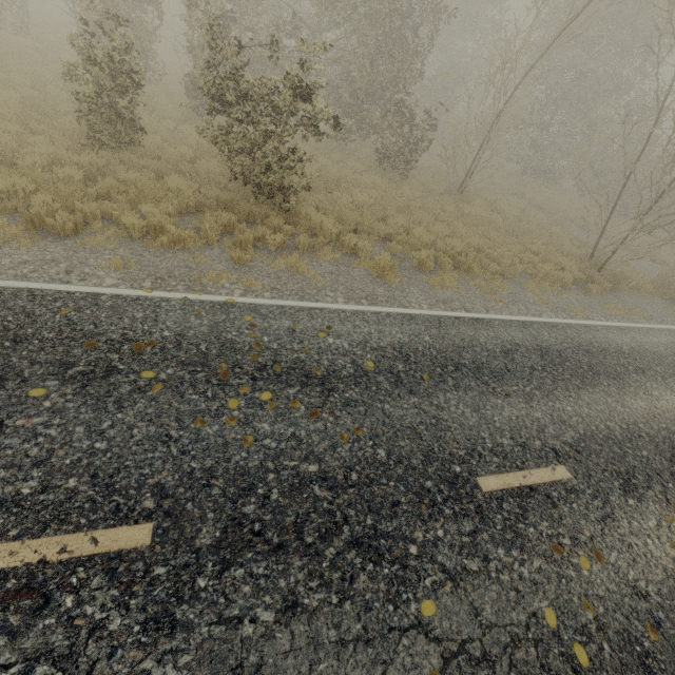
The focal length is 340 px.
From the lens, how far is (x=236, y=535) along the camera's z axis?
300 centimetres

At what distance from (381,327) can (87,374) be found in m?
4.36

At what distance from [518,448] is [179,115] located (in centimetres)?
1640

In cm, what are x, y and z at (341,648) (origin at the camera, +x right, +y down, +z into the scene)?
(3, 241, 262)

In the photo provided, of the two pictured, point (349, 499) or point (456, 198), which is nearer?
point (349, 499)

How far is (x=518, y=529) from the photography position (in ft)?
12.3

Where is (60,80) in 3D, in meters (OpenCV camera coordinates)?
(-10.54, -9.78, 12.85)

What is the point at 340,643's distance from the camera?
2635 mm

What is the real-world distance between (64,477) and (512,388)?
5.99 metres

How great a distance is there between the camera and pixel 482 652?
283cm

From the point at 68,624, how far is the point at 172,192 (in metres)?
8.62

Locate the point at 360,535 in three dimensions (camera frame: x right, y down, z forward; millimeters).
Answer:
(220, 1915, 3268)

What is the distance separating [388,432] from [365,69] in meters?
16.0

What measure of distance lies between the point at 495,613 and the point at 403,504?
3.80 ft

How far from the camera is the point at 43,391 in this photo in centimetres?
354

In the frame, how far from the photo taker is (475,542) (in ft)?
11.5

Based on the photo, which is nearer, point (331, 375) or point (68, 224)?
point (331, 375)

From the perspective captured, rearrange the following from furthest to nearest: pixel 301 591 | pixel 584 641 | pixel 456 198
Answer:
pixel 456 198 → pixel 584 641 → pixel 301 591

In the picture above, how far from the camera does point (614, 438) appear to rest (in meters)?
5.35

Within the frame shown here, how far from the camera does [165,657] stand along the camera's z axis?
2340 millimetres

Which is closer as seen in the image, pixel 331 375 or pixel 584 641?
pixel 584 641

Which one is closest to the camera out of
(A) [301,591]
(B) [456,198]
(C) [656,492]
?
(A) [301,591]

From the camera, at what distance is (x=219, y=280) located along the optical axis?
6.25m
